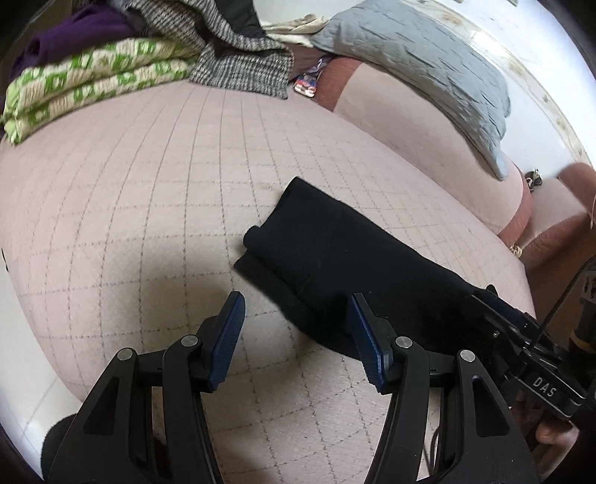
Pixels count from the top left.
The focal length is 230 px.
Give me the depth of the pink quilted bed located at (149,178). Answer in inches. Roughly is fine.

About 7 inches from the camera.

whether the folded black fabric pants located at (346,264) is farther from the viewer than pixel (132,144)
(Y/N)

N

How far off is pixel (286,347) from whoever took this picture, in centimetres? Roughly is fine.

Approximately 14 centimetres.

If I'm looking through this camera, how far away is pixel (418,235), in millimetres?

I'd estimate 296 millimetres.

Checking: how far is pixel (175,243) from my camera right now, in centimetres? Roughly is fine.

It's 16 centimetres away.

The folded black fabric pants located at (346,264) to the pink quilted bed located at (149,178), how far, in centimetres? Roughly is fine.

Around 20 centimetres.

